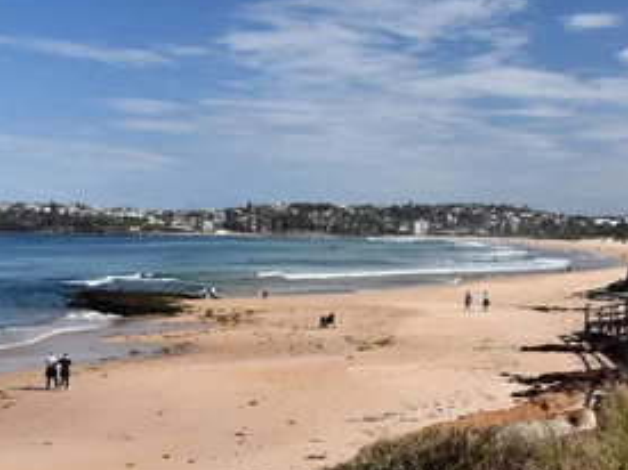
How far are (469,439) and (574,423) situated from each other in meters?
2.51

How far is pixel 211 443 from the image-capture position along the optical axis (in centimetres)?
1753

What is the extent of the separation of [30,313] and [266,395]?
26.6 meters

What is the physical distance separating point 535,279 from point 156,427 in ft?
181

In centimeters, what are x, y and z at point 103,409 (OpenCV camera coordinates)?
(-479, 398, 2141)

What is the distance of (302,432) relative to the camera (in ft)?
60.5

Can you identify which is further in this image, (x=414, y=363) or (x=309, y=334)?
(x=309, y=334)

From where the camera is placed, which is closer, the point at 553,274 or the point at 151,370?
the point at 151,370

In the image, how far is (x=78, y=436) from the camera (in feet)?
60.5

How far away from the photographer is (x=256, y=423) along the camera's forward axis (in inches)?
767

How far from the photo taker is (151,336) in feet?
123

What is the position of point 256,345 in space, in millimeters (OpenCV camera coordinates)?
(-2054, 3972, 33973)

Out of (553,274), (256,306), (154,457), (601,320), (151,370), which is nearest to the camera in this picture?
(154,457)

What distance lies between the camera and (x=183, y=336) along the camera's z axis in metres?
37.5

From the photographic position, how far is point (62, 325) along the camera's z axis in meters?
41.6

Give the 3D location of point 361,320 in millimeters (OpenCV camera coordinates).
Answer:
(2100, 3813, 42374)

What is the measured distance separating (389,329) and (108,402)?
18.2 metres

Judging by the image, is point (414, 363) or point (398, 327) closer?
point (414, 363)

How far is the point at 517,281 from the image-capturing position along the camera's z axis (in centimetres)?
6838

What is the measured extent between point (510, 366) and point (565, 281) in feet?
138

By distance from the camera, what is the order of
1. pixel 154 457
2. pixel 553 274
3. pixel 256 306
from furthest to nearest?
pixel 553 274 > pixel 256 306 > pixel 154 457

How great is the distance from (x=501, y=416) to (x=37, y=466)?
7.83m

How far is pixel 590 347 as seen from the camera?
31908mm
